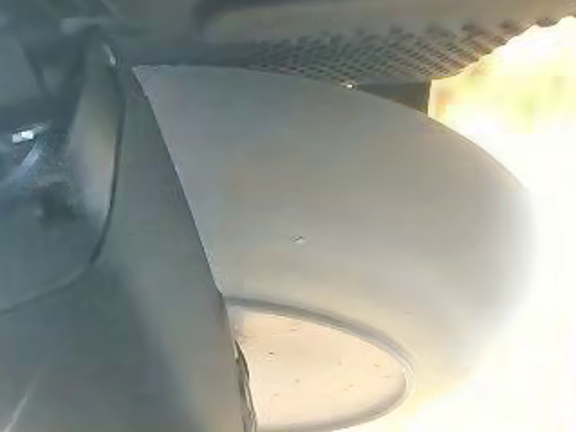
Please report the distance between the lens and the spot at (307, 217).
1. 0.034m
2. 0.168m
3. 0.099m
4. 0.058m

3

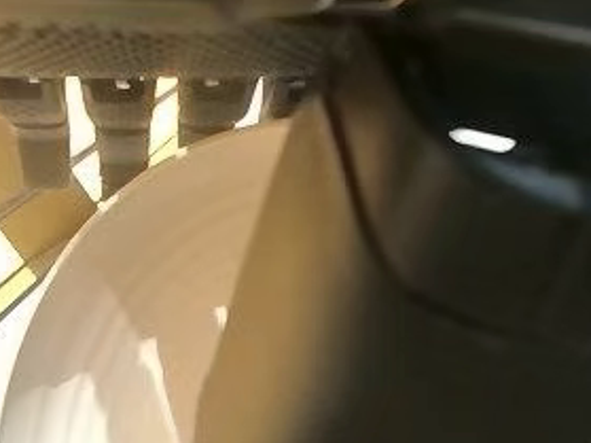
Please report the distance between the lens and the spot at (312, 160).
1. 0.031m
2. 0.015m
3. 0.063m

3

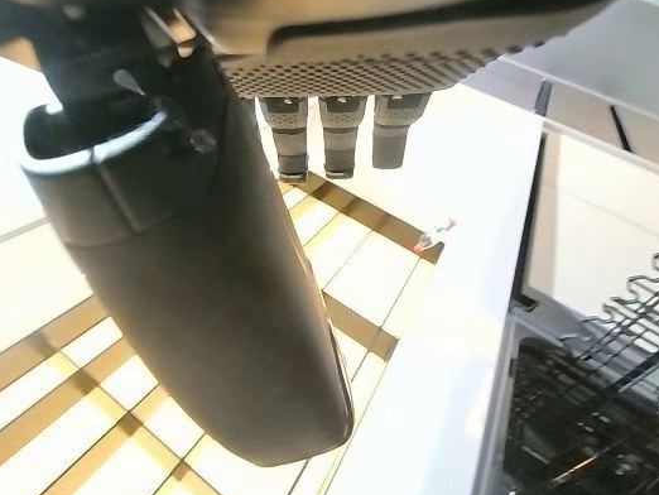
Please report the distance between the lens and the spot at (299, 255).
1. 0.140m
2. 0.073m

2

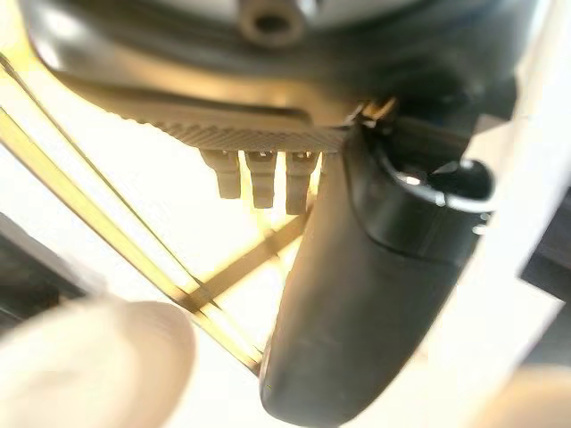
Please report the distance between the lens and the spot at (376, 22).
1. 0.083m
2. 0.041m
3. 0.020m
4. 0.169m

2

